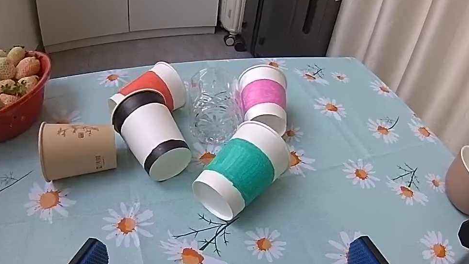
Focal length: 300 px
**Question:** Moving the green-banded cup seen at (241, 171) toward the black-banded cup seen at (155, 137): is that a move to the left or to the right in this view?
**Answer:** left

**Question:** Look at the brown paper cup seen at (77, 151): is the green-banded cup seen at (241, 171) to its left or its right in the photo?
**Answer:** right

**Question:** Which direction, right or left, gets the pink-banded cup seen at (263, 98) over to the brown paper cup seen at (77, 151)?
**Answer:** left

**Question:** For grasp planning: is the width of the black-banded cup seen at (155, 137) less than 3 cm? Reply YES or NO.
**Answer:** NO

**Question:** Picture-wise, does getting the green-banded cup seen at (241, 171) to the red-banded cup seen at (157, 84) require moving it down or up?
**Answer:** up

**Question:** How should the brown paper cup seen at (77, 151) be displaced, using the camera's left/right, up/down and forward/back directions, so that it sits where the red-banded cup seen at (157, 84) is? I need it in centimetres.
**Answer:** 7.1 cm to the right, then 8.9 cm up, then 7.8 cm forward

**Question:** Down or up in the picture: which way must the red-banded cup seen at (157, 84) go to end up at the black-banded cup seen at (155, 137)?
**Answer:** down

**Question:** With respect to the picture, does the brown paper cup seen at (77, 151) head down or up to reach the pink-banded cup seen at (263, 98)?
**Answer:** up

